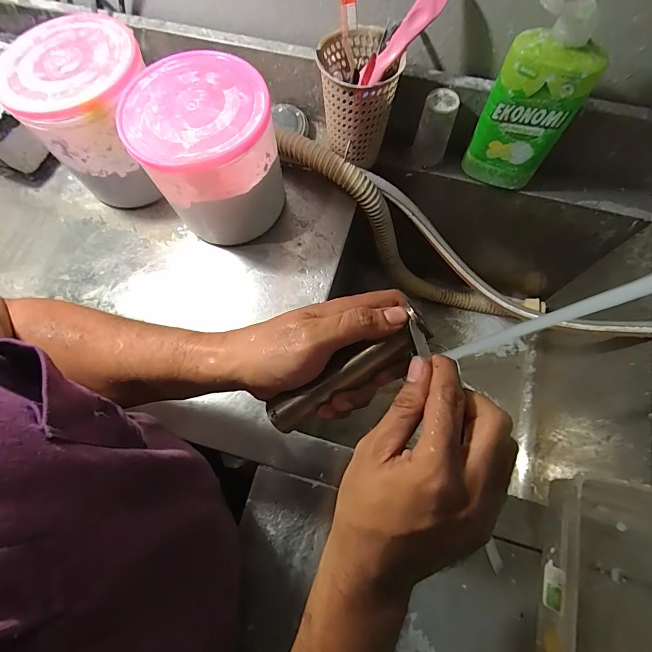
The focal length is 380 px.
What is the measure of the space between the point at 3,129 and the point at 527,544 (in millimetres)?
801

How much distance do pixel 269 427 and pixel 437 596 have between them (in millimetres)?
242

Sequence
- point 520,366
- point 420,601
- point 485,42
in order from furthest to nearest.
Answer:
1. point 520,366
2. point 485,42
3. point 420,601

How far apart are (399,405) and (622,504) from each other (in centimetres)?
32.6

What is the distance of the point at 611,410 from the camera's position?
501 mm

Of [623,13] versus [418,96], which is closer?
[623,13]

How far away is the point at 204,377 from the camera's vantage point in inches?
10.30

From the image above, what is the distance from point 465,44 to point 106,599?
2.068 ft

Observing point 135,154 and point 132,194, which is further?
point 132,194

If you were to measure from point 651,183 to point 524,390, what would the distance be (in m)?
0.40

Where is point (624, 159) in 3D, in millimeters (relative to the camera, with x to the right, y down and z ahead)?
(398, -222, 505)

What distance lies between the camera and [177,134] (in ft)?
1.26

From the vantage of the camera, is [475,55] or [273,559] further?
[475,55]

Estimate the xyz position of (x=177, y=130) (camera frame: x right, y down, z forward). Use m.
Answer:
(-0.153, -0.201, 0.389)

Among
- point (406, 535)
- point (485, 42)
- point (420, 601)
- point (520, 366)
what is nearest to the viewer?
point (406, 535)

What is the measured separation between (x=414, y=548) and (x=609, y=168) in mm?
579

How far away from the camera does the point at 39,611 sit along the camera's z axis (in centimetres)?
15.2

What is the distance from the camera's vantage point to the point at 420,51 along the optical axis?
19.09 inches

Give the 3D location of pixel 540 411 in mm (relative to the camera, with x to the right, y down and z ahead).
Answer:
(399, 159, 705)

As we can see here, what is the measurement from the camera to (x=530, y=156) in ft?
1.57

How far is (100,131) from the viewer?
42.3 centimetres

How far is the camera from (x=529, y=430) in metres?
0.71

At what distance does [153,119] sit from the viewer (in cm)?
39.5
